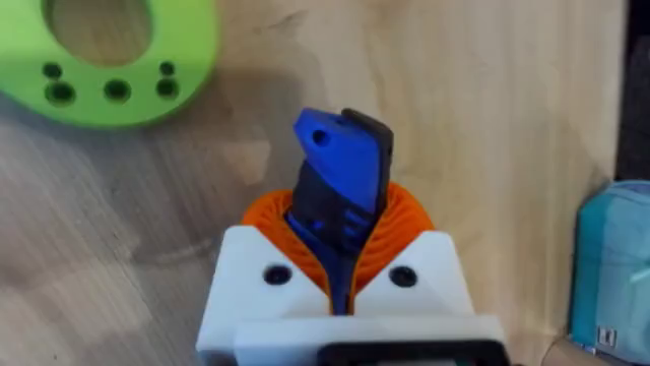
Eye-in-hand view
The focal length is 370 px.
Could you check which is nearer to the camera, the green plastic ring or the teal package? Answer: the green plastic ring
